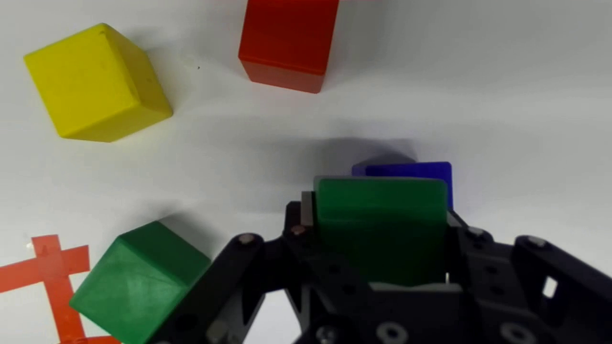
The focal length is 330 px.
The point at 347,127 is 0 mm above the tabletop.
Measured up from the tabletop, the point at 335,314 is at 157 mm.
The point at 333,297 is 151 mm above the tabletop.
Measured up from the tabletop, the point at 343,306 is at 155 mm.
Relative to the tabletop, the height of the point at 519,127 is 0 mm.
